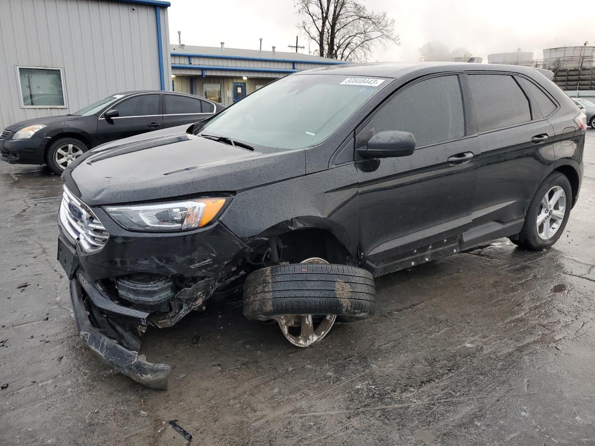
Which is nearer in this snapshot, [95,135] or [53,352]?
[53,352]

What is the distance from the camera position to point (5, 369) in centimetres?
271

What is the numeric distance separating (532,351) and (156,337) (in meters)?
2.39

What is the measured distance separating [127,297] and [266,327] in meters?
1.06

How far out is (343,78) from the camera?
11.7ft

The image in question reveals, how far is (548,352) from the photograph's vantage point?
9.86 feet

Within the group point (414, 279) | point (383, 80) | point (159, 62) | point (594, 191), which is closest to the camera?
point (383, 80)

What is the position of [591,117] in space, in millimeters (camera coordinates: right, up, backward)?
(13236, 4753, -21469)

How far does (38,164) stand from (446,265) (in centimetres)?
754

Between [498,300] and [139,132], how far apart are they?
763 centimetres

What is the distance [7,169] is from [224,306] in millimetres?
8494

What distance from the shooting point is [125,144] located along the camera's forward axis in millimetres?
3438

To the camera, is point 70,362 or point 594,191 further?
point 594,191

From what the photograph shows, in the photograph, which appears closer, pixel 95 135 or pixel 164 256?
pixel 164 256

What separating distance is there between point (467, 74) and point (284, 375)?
2722mm

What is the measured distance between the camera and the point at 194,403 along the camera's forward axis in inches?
96.9

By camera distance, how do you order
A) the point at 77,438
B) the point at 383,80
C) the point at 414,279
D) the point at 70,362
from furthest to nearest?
the point at 414,279
the point at 383,80
the point at 70,362
the point at 77,438

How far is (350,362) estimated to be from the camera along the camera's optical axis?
2.86 m

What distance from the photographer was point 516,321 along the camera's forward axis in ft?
11.2

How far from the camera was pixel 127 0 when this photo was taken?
12836 mm

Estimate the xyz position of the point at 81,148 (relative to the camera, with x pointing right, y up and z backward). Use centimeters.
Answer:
(-400, 137, -884)

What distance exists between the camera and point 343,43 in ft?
145

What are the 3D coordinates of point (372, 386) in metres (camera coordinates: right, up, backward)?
(0.41, -0.90, -2.63)
